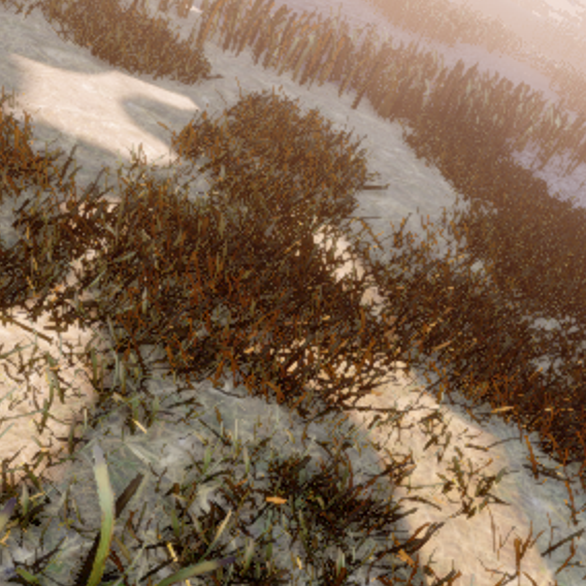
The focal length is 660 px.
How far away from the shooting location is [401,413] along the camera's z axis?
549 cm

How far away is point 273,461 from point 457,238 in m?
6.48

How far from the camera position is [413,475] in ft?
17.4

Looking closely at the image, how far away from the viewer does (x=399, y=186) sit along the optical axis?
11.4 meters

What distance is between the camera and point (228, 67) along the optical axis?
12759 mm

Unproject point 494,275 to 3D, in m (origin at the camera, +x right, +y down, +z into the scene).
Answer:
(2.86, -0.20, 9.50)

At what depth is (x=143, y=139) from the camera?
27.8 ft

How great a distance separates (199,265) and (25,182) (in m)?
1.77

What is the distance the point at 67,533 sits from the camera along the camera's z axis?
332cm

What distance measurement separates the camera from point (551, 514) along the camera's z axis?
5.65 m

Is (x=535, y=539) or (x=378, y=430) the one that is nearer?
(x=535, y=539)

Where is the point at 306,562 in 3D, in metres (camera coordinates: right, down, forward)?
(0.09, 1.74, 4.07)

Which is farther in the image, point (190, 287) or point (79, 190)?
point (79, 190)

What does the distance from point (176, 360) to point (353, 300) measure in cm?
247

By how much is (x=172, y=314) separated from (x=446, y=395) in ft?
9.73

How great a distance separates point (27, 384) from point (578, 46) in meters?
58.4

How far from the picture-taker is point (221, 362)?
4915 millimetres

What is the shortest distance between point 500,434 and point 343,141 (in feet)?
23.3

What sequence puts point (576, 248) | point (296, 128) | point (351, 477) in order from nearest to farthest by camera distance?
1. point (351, 477)
2. point (296, 128)
3. point (576, 248)

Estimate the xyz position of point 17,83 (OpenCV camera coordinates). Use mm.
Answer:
(-3287, -2440, 8237)

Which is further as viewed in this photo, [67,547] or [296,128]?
[296,128]

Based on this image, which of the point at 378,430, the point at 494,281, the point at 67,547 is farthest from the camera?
the point at 494,281

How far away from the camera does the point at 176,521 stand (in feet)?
12.1
